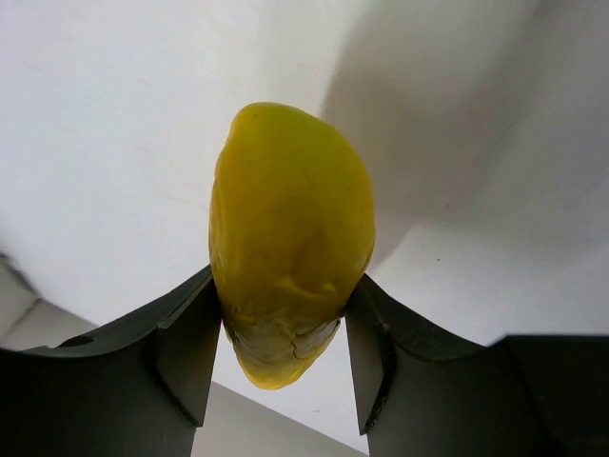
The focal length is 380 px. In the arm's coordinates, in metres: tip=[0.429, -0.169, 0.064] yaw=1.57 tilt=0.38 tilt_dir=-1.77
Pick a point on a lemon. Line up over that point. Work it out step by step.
Lemon: pixel (290, 238)
Going straight down, the gripper lands at: (283, 274)
Gap right in the image: about 0.015 m
Gap up in the image: about 0.054 m
Image right, in the arm's axes = (cos(yaw), sin(yaw)) = (cos(1.57), sin(1.57)) = (0.001, 1.000)
Image up, in the arm's axes = (-sin(yaw), cos(yaw)) = (-1.000, 0.001)
Move = gap right * image right + gap up * image up = 0.015 * (0.001, 1.000) + 0.054 * (-1.000, 0.001) = (-0.054, 0.015) m
Goal = tip + move = (0.429, -0.169) + (-0.054, 0.015) = (0.375, -0.154) m
Distance to move = sqrt((-0.054)^2 + 0.015^2) = 0.056 m
Lined up already (within 0.02 m)? 0.056 >= 0.02, so no
